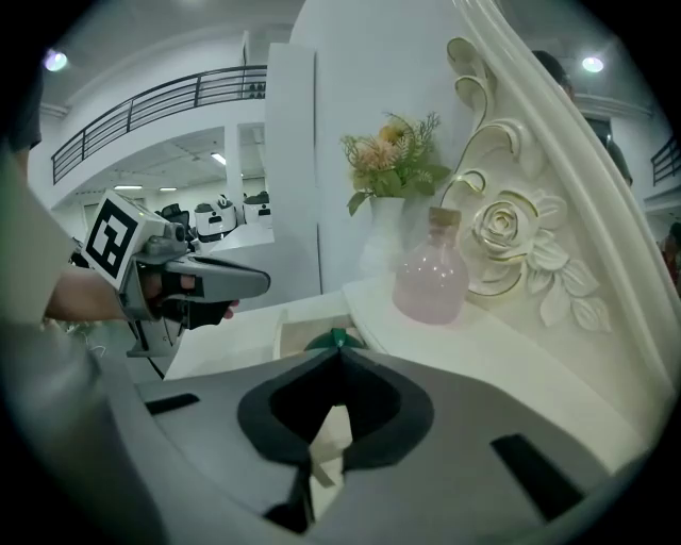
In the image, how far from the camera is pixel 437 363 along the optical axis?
4.06 inches

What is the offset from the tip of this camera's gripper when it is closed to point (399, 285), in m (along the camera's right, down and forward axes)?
(0.071, -0.037, 0.060)

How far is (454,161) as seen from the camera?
0.556ft

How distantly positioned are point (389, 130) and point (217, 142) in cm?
404.3

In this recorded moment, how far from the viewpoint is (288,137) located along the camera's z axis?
63.9 centimetres

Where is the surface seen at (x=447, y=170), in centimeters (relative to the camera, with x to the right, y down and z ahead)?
(15.5, -14.3, 18.3)

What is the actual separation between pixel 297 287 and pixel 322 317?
32.51 inches

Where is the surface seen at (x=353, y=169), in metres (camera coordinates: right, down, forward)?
(0.021, -0.148, 0.213)

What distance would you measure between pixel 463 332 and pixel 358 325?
10.3 centimetres

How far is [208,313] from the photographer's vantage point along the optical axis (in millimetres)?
153

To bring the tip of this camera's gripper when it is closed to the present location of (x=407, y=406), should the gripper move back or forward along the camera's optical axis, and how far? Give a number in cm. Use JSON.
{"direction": "back", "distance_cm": 6.0}

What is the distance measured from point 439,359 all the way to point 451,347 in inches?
0.72

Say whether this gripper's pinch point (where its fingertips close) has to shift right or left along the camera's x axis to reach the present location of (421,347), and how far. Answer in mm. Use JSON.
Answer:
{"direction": "right", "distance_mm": 76}

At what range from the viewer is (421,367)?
0.07 meters

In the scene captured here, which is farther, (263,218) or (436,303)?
(263,218)

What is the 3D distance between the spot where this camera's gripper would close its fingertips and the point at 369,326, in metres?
0.05

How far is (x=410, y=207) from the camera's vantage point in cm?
25.4

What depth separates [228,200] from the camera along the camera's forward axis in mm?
1734

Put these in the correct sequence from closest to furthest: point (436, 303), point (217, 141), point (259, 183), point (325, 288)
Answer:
point (436, 303) → point (325, 288) → point (217, 141) → point (259, 183)

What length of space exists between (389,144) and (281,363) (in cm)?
26.3

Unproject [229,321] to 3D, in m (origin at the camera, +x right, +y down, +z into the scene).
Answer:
(-0.213, 0.099, 0.266)

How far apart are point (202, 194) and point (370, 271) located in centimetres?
468.7

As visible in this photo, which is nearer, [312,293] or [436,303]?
[436,303]

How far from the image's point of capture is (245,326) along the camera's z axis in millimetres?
260

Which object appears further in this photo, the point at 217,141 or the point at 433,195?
the point at 217,141

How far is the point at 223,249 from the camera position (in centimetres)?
73.7

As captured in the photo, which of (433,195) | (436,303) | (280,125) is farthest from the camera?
(280,125)
